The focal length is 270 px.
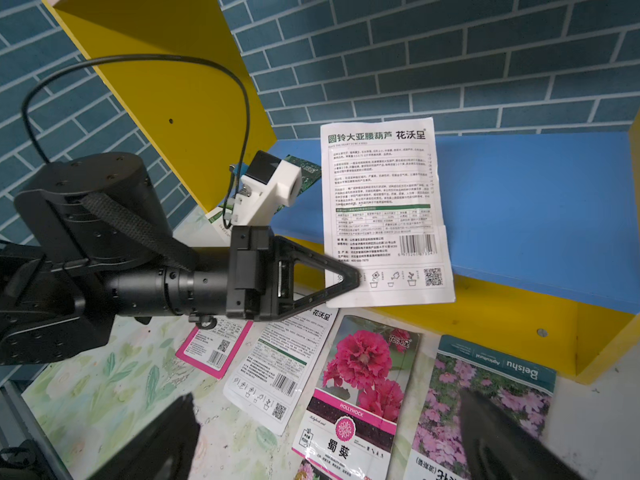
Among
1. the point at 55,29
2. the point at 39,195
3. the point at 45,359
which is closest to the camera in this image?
the point at 39,195

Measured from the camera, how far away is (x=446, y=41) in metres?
0.456

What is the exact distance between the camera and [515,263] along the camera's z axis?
0.232m

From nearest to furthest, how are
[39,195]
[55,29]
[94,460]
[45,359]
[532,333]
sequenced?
[39,195] < [45,359] < [532,333] < [94,460] < [55,29]

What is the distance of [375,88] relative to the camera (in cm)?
55.8

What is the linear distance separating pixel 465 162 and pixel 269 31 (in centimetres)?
48.4

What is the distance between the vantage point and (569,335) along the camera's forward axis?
0.979ft

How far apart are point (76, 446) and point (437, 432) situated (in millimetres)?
530

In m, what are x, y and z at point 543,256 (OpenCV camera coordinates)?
(0.190, 0.013, 0.228)

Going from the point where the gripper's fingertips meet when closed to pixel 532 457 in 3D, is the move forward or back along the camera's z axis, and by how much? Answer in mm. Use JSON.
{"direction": "back", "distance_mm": 36}

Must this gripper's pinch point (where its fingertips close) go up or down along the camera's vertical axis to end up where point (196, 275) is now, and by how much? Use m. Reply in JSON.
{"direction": "up", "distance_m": 0.029}

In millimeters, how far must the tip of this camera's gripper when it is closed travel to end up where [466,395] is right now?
47

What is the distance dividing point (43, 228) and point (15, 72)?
1.963 feet

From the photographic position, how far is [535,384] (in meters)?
0.283

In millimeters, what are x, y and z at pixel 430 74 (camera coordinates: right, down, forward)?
(201, -280, 499)

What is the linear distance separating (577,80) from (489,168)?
0.835ft

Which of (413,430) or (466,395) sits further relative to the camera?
(413,430)

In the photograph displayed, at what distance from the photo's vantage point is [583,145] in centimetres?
29.3

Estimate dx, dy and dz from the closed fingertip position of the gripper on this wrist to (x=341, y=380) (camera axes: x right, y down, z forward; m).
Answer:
(0.028, 0.118, 0.256)

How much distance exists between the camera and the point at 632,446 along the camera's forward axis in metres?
0.236

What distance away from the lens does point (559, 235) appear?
23.6 centimetres

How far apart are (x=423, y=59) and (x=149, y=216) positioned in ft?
1.677

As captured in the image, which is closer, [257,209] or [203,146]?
[257,209]

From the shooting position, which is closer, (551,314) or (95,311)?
(95,311)

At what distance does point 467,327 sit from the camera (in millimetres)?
340

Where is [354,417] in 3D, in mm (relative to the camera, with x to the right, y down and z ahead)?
(41, 198, 316)

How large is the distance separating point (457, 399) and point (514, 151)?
0.274 metres
